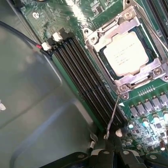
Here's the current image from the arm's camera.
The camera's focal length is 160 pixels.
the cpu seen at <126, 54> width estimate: 4.2 cm
